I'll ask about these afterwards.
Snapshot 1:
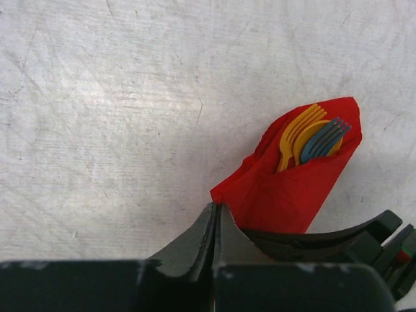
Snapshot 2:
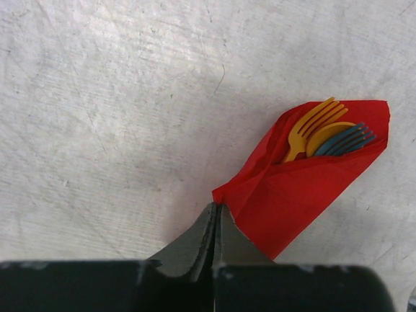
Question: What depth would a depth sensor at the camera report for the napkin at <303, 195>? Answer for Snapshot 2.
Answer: 9.0 inches

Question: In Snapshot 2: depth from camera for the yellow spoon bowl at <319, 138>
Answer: 8.5 inches

